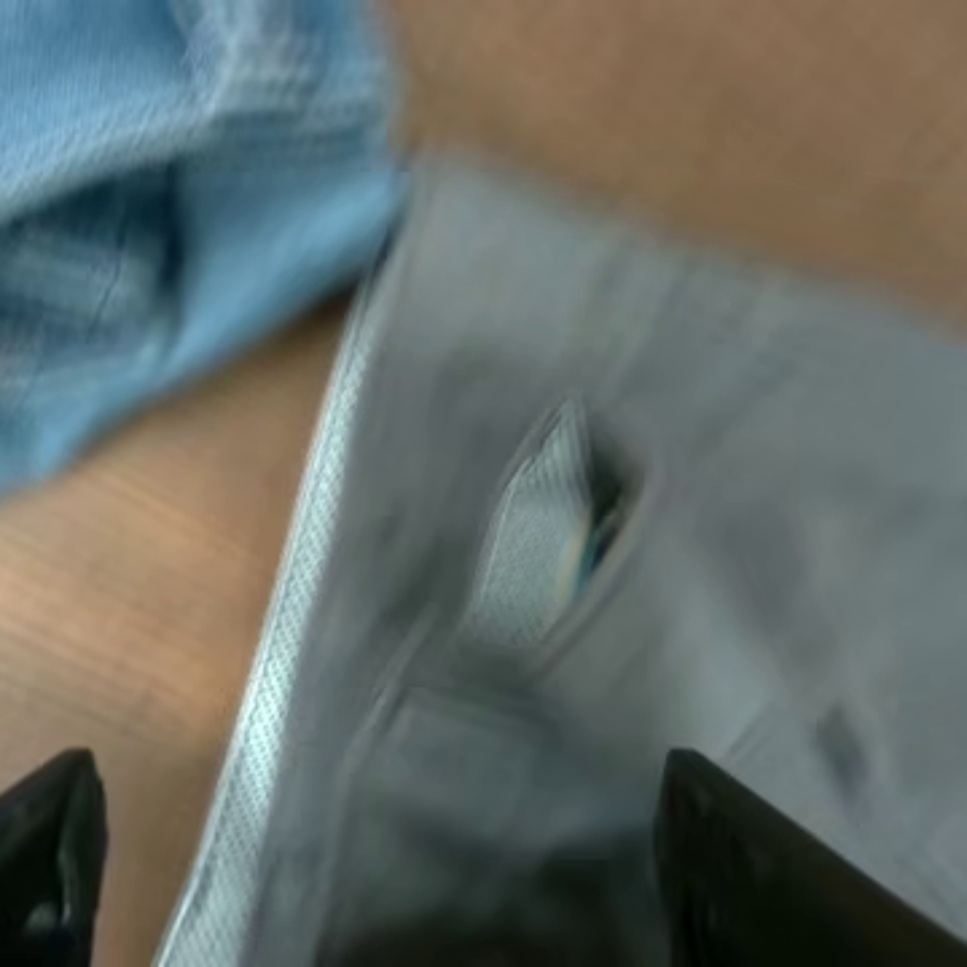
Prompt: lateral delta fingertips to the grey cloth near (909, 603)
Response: Right 13.3 cm

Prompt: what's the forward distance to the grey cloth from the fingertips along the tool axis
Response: ~11.5 cm

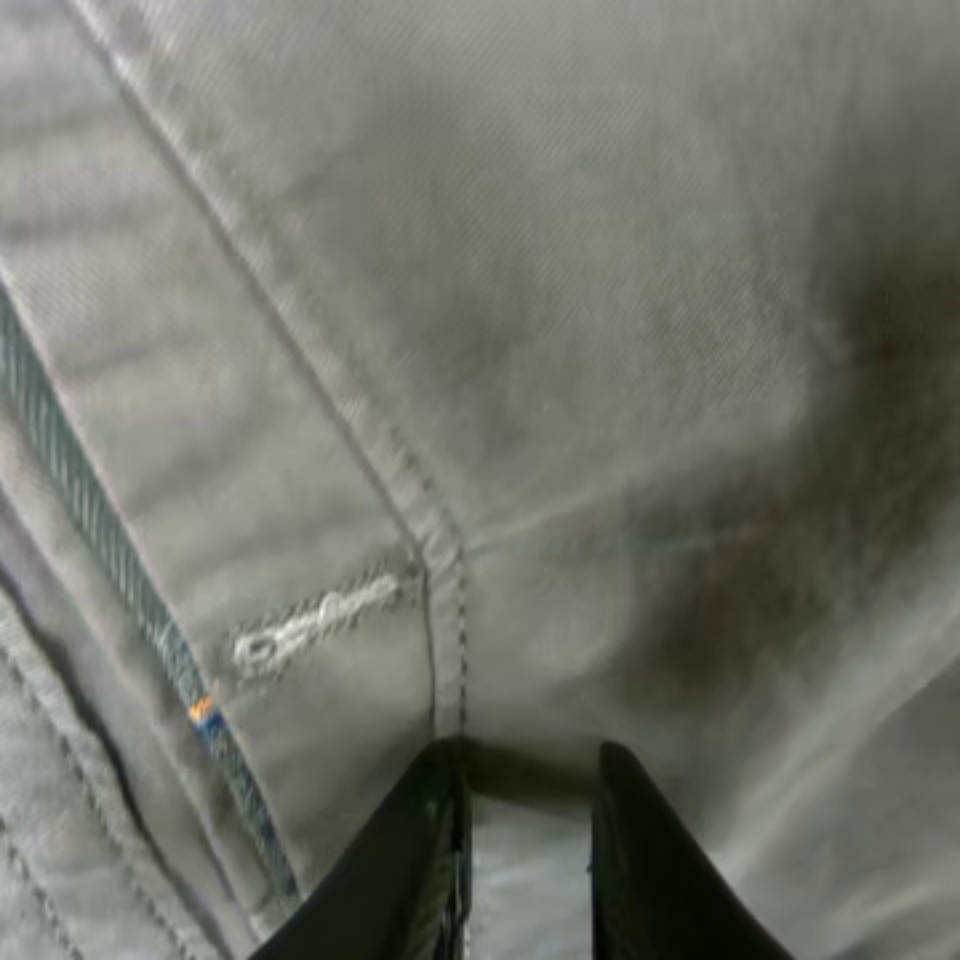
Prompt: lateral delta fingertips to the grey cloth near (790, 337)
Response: Right 3.0 cm

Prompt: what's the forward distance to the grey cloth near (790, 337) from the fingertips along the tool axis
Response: ~2.4 cm

